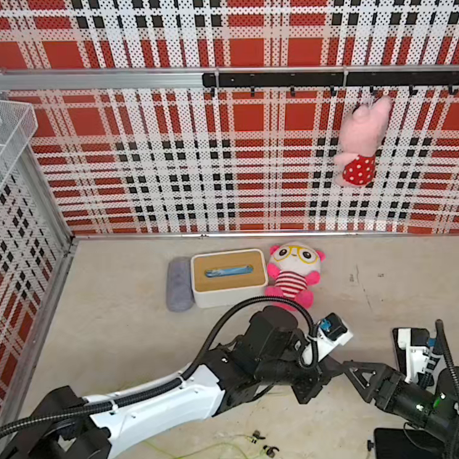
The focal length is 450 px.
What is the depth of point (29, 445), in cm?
45.9
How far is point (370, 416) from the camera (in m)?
0.908
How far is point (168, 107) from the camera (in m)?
0.984
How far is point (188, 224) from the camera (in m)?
1.274
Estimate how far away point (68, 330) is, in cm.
106.3
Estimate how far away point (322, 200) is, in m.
1.221
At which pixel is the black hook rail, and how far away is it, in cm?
(374, 80), 89.0 cm
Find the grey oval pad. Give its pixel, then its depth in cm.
(180, 297), 107.3 cm
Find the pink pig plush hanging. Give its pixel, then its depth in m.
(356, 165), 0.994 m
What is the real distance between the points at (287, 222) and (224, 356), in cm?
68.7
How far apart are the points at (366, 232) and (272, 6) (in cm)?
65.6
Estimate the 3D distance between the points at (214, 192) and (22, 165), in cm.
45.3
